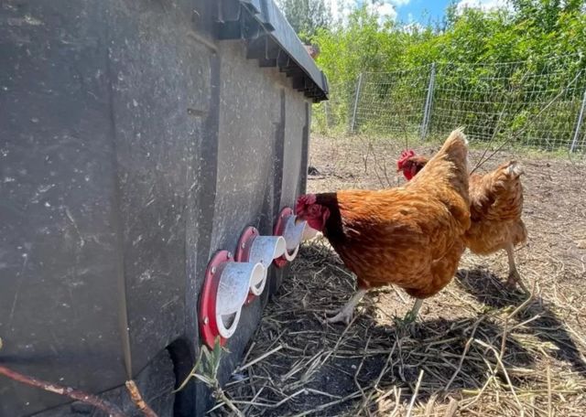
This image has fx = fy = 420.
Could you tell me how far apart the brown hen seen at x=398, y=229 and the second brown chicken seen at x=487, y=209 really are, in centimetres?

36.3 centimeters

In terms of distance from the camera, by what margin does the second brown chicken seen at x=487, y=209 exceed the brown hen seen at x=398, y=229, in centimetres?

24.5 centimeters

In this picture, how far from the camera is point x=225, y=273, in centimetres?

50.7 centimeters

Which is at less depth: point x=547, y=321 or point x=158, y=37?

point x=158, y=37

Does point x=216, y=326 sit beyond the 100 centimeters mark from the camera? Yes or no?

no

Estimate, in the real 3D scene, the distance from point x=225, y=273 to point x=158, y=37. Use centimetres.

27.0 centimeters

